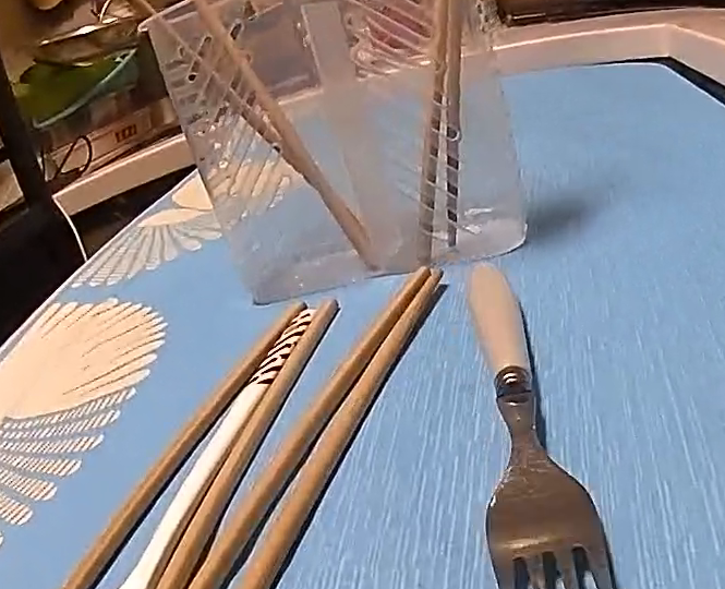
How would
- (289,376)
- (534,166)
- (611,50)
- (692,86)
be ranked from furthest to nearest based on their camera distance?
(611,50) > (692,86) > (534,166) > (289,376)

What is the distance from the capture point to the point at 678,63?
625 mm

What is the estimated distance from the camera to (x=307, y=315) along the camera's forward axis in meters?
0.29

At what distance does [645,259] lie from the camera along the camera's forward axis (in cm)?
24.8

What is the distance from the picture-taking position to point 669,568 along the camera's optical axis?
118 millimetres

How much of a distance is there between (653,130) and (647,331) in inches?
10.45

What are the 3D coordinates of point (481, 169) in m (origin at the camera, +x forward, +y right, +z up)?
(0.289, 0.049, 0.056)

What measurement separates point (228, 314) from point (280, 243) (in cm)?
4.5

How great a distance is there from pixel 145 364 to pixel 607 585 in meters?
0.25

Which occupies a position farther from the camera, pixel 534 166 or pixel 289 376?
pixel 534 166

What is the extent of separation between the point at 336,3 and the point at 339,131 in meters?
0.06

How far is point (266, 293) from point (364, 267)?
52 millimetres

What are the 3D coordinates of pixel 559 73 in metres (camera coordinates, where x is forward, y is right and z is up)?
(0.655, 0.189, 0.238)

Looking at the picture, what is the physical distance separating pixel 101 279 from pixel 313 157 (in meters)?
0.23

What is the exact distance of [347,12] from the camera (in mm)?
267

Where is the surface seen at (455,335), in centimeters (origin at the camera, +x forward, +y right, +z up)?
(23.8, 3.3, -1.5)

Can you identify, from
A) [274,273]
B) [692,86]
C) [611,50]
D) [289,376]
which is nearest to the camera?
[289,376]

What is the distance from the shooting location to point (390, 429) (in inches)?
7.67

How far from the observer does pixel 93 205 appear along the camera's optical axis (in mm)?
883

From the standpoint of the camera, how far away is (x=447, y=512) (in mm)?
156

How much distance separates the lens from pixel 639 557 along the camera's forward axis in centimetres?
12.4

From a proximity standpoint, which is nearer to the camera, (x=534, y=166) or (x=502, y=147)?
(x=502, y=147)

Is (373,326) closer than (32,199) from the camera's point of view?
Yes
